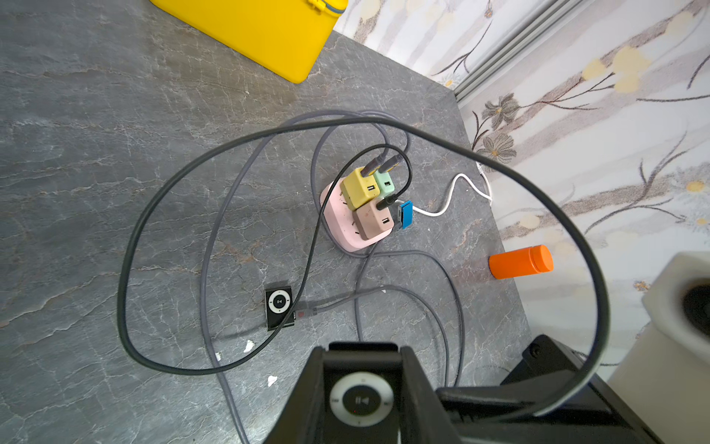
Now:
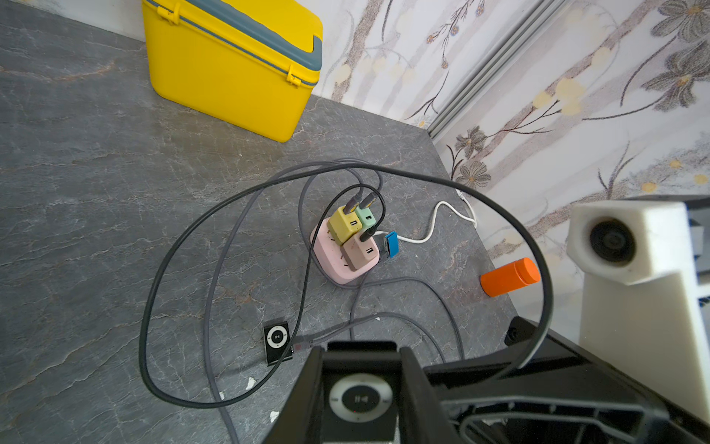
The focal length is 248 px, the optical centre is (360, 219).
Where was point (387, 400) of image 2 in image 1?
on the gripper
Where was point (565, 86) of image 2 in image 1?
[626, 57]
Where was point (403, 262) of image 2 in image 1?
[415, 235]
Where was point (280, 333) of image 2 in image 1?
[282, 298]
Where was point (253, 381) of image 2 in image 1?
[252, 344]
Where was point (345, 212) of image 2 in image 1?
[363, 174]
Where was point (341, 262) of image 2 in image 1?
[352, 229]
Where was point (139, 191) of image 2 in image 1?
[127, 121]
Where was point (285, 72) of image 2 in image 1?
out of view
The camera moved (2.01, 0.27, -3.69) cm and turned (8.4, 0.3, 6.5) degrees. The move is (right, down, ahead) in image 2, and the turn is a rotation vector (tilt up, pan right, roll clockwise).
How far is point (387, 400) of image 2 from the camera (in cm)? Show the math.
In image 1: it moves with the camera, so can't triangulate
Depth by eye ≈ 6.7 cm
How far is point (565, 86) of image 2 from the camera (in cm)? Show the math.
In image 1: (626, 57)
Lens distortion: small, but non-square pixels can throw off triangulation
Depth by eye ≈ 60.8 cm
